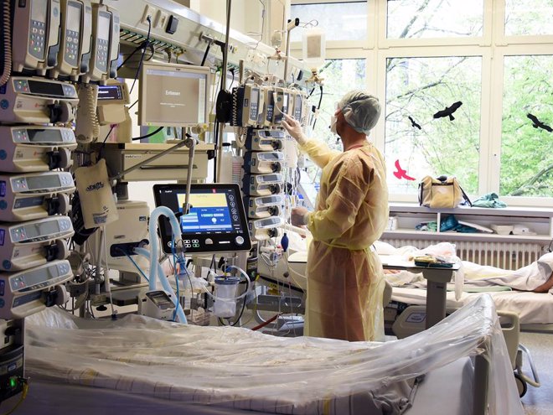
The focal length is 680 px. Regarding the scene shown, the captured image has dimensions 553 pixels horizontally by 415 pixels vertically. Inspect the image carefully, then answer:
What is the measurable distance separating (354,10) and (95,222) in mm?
5262

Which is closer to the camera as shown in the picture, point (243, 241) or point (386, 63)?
point (243, 241)

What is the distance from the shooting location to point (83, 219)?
2.36 meters

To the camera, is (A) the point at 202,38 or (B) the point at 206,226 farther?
(A) the point at 202,38

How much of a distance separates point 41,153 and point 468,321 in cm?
116

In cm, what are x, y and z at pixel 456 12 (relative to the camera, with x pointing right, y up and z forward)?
(175, 190, 666)

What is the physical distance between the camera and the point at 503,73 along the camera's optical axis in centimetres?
657

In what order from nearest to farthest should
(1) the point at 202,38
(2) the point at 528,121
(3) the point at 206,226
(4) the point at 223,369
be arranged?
(4) the point at 223,369, (3) the point at 206,226, (1) the point at 202,38, (2) the point at 528,121

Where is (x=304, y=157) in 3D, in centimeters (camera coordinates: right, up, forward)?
(19, 35, 471)

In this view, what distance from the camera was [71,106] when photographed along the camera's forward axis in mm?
1827

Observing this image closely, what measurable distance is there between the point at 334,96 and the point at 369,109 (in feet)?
13.3

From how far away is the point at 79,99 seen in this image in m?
1.99

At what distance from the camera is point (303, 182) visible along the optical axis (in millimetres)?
5801

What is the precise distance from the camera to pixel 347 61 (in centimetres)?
705

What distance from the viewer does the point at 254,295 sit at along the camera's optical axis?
405 centimetres

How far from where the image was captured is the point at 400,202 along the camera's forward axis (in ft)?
22.6

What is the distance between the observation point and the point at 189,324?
2400 mm

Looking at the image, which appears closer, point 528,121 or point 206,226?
point 206,226

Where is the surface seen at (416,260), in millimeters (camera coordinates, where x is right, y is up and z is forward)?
(736, -277, 3580)

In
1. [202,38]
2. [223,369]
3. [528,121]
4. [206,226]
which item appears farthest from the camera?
[528,121]

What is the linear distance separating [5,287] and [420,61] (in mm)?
5813

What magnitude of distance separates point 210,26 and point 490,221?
3919 mm

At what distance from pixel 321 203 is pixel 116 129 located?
0.98 meters
